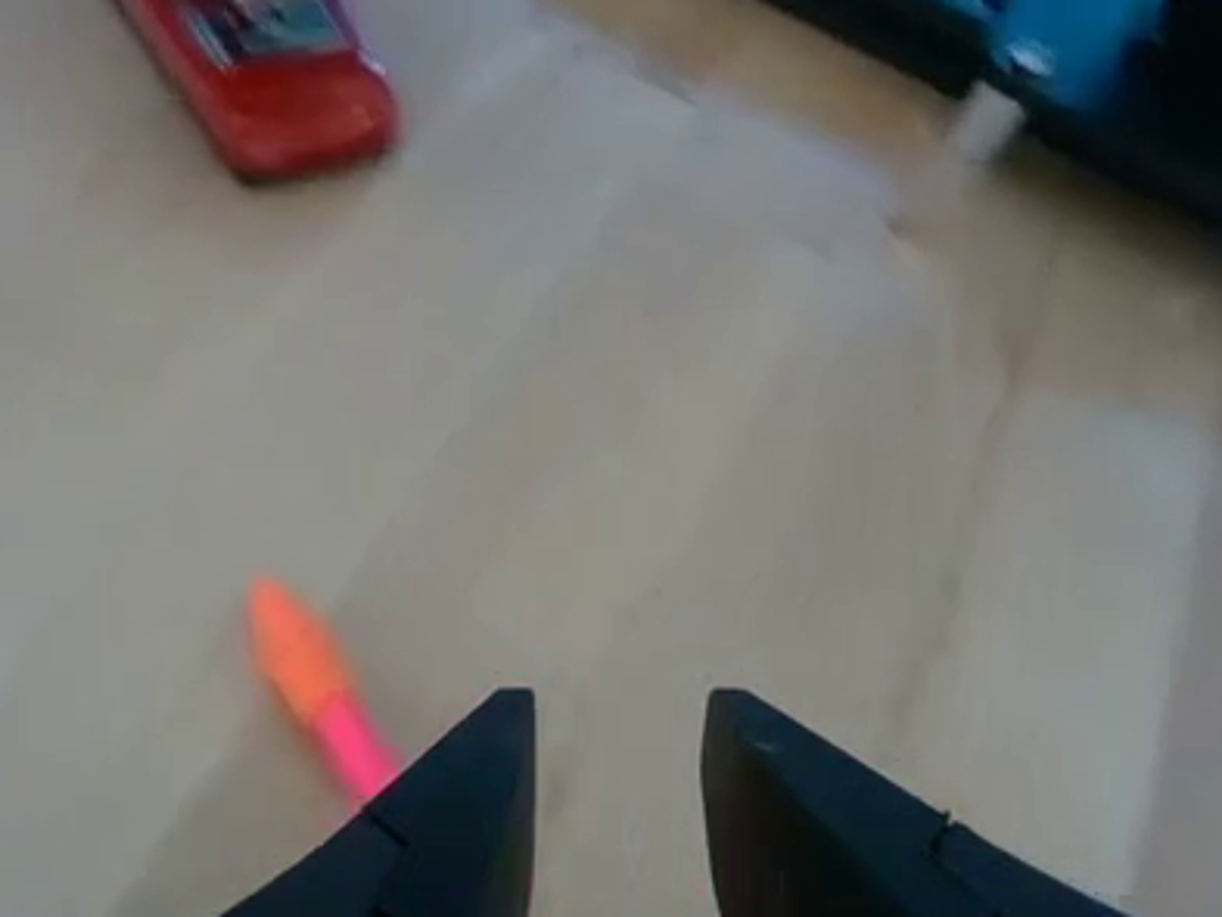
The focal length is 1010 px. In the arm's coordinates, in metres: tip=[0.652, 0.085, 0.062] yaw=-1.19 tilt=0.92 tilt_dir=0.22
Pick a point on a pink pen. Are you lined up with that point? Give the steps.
Pink pen: at (296, 654)
Going straight down, the gripper lands at: (533, 868)
Error right in the image ≈ -0.039 m
Error up in the image ≈ 0.032 m
Image right, in the arm's axes = (cos(yaw), sin(yaw)) = (cos(-1.19), sin(-1.19)) = (0.372, -0.928)
Image up, in the arm's axes = (-sin(yaw), cos(yaw)) = (0.928, 0.372)
Move = error right · image right + error up · image up = -0.039 · (0.372, -0.928) + 0.032 · (0.928, 0.372) = (0.015, 0.048) m
Goal = tip + move = (0.652, 0.085) + (0.015, 0.048) = (0.667, 0.133) m
Length of the move = √(0.015² + 0.048²) = 0.050 m
Lined up (within 0.02 m)? 0.050 ≥ 0.02, so no
